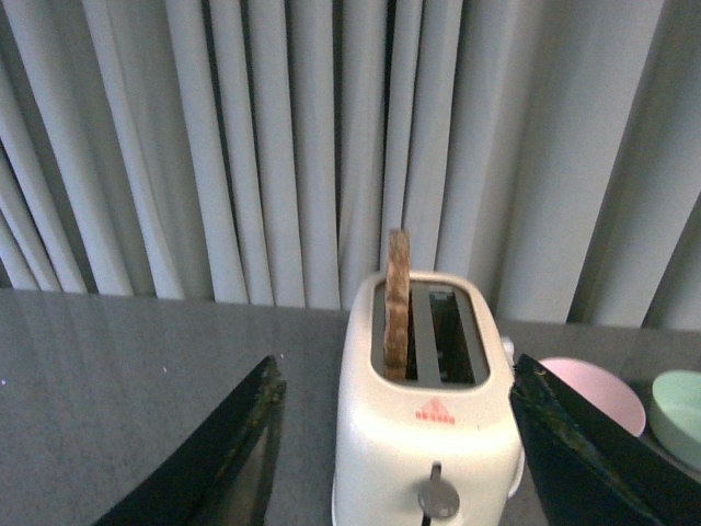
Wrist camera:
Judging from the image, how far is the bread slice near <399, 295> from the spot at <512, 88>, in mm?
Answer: 321 mm
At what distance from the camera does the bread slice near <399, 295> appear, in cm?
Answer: 31.9 cm
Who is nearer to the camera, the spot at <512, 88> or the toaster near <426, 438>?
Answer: the toaster near <426, 438>
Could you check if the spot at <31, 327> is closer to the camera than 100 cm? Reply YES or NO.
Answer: YES
